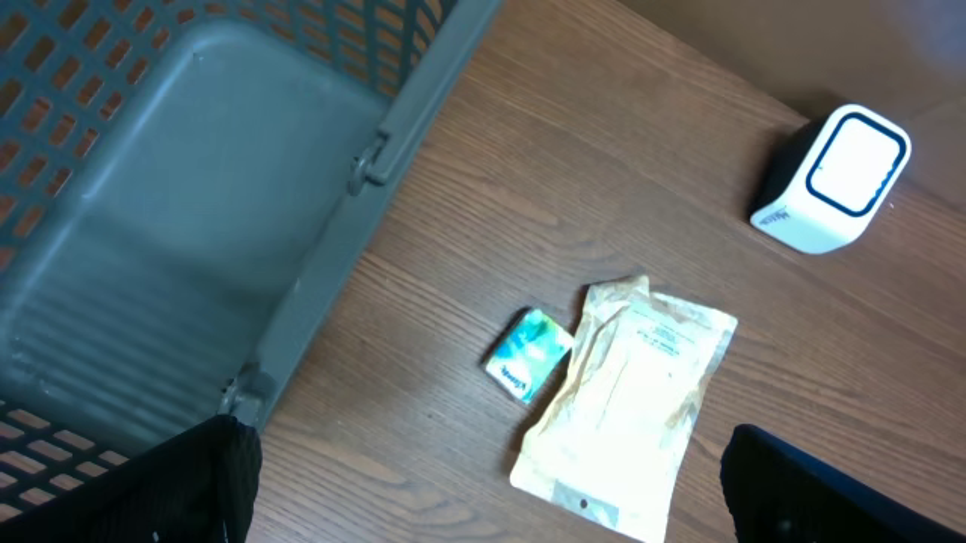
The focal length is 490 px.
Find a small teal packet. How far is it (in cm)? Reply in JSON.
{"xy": [535, 346], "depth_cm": 44.0}
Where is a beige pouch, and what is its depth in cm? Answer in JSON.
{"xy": [606, 444], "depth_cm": 43.6}
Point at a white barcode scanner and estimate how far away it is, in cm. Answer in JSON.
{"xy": [839, 163], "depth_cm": 45.9}
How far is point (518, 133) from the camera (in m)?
0.50
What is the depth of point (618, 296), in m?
0.46
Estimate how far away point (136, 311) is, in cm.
39.8
